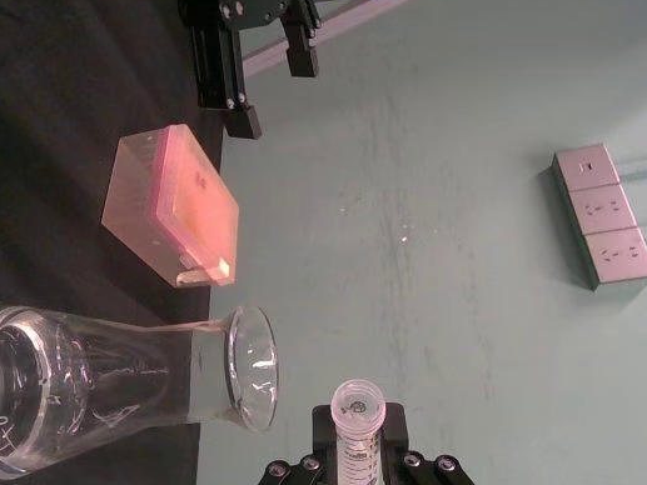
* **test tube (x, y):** (356, 451)
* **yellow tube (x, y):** not visible
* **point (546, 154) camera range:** 902 mm
